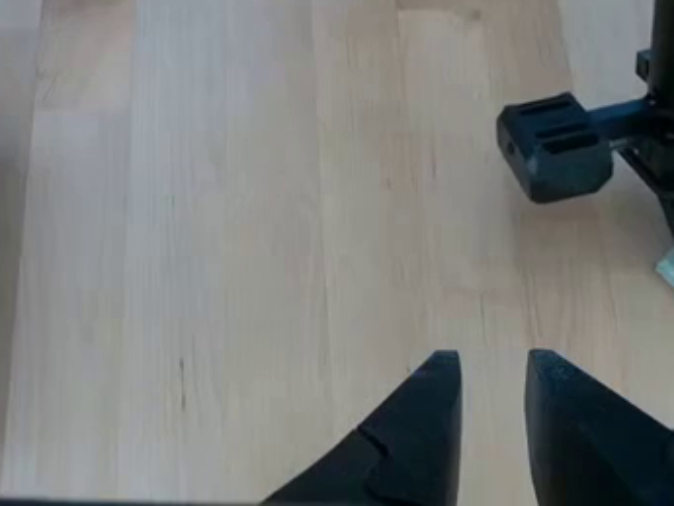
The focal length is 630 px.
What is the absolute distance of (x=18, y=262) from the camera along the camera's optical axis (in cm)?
31.0

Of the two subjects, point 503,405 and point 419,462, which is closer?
point 419,462

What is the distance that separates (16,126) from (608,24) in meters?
0.320

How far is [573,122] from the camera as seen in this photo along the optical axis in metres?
0.252

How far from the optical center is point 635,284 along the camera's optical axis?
301mm

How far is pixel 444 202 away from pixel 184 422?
16.0 cm

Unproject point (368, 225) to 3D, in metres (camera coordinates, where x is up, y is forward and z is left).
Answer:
(0.013, 0.313, -0.016)

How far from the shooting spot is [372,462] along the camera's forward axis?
0.066 metres

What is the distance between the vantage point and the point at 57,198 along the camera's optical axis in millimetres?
321

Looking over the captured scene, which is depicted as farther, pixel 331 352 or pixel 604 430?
pixel 331 352

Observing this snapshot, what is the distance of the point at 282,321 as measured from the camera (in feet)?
0.982

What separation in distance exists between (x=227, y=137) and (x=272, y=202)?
0.042m

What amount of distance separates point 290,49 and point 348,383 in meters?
0.180

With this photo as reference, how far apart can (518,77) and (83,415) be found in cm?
27.3

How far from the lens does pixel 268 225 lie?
0.314 metres

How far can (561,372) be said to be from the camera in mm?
91

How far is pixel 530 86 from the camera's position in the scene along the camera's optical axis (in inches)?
13.29

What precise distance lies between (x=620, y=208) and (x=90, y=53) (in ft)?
0.937

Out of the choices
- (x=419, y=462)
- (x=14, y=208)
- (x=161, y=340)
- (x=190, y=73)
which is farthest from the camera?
(x=190, y=73)

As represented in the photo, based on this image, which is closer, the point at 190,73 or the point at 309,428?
the point at 309,428

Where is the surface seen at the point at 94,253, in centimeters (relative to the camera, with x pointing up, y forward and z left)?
(0.0, 31.1, 11.2)

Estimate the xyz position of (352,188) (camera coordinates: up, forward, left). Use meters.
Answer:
(0.032, 0.320, -0.009)

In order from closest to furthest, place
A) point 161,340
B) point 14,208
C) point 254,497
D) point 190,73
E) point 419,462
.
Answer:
point 419,462, point 254,497, point 161,340, point 14,208, point 190,73
